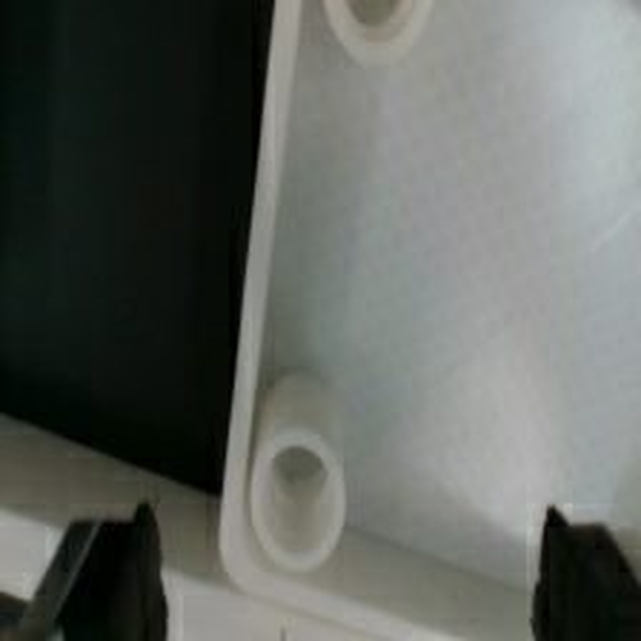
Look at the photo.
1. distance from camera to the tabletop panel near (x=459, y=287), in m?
0.171
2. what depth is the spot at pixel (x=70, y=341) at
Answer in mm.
176
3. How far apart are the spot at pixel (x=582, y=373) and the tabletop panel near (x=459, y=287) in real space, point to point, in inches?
2.1
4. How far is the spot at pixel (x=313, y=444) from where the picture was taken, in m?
0.155
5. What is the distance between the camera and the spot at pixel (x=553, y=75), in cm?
15.5
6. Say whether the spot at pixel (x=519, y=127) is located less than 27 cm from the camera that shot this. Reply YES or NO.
YES.
